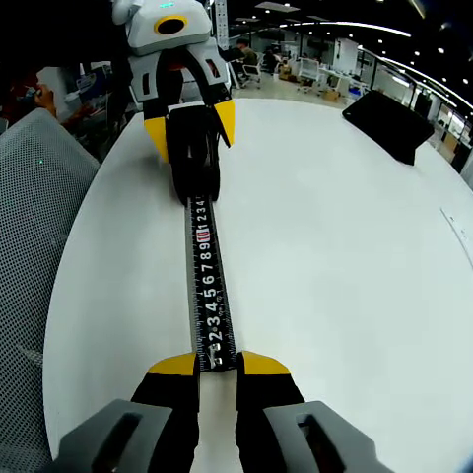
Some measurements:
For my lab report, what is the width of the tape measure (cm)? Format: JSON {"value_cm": 2.2}
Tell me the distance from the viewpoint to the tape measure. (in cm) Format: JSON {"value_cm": 11.7}
